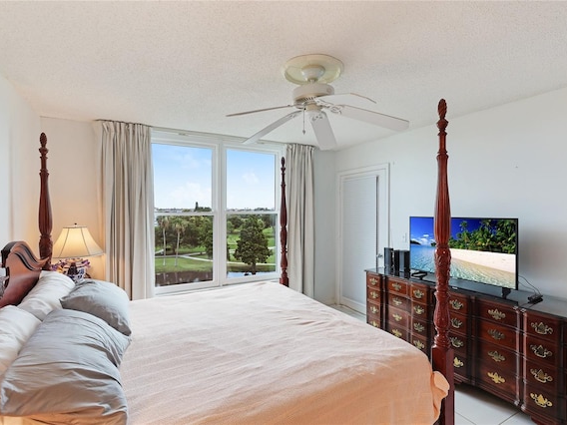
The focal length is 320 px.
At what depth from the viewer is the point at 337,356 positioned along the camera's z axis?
162 cm

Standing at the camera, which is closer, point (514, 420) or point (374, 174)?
point (514, 420)

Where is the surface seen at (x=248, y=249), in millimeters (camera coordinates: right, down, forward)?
(-500, 532, 4501)

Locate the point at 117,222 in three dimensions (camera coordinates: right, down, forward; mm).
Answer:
(-1815, 115, 3481)

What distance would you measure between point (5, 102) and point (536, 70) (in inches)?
147

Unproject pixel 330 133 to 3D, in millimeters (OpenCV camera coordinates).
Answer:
(351, -584, 2331)

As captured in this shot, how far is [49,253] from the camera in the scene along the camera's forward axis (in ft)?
8.49

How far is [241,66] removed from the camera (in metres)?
2.12

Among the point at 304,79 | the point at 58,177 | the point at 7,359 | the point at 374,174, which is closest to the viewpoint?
the point at 7,359

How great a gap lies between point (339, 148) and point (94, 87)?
3285mm

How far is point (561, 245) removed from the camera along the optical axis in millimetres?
2484

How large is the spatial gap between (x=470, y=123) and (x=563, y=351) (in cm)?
210

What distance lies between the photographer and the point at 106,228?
11.2ft

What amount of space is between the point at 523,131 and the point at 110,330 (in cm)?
344

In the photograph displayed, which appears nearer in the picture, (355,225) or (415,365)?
(415,365)

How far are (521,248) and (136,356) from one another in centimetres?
306

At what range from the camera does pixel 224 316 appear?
88.6 inches

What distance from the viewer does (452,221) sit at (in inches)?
116

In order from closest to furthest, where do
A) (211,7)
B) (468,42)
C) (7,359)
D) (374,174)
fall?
(7,359)
(211,7)
(468,42)
(374,174)

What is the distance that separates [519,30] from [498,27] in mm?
129

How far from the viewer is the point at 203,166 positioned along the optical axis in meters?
4.16

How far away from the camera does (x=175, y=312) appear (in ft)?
7.72

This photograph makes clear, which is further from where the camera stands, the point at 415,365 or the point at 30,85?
the point at 30,85
